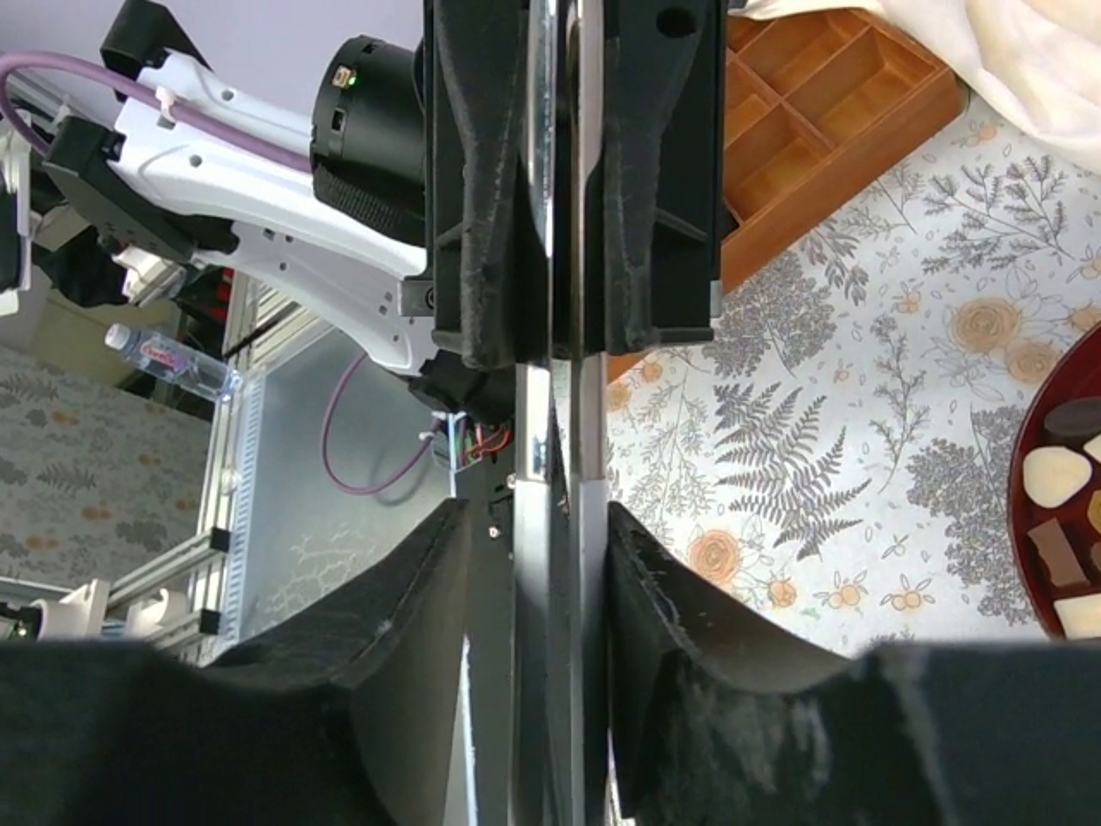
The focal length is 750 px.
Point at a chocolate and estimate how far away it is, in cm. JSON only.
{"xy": [1048, 537], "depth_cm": 39.7}
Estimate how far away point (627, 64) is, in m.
0.127
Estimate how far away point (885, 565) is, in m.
0.464
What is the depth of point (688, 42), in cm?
13.7
